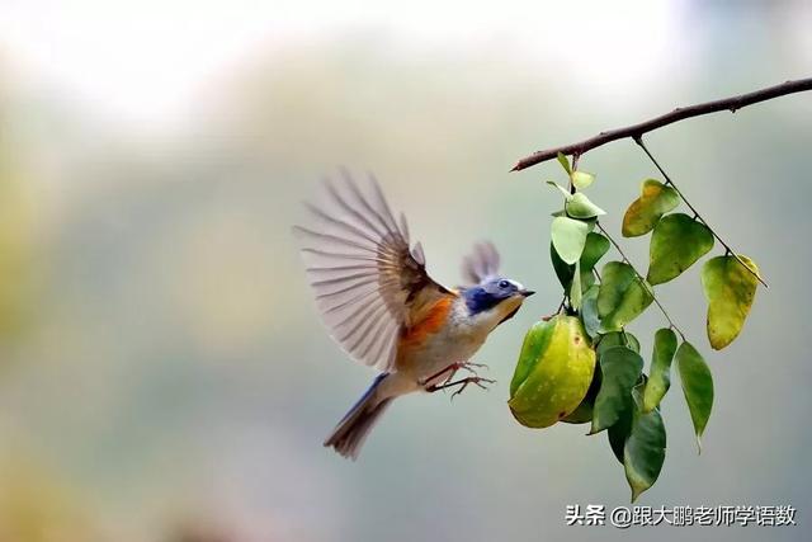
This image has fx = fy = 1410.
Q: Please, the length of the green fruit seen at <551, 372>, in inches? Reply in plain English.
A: Around 2.1 inches long.
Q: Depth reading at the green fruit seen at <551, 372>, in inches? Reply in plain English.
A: 24.7 inches from the camera.
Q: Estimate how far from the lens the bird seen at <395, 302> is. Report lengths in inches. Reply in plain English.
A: Estimated at 32.2 inches.
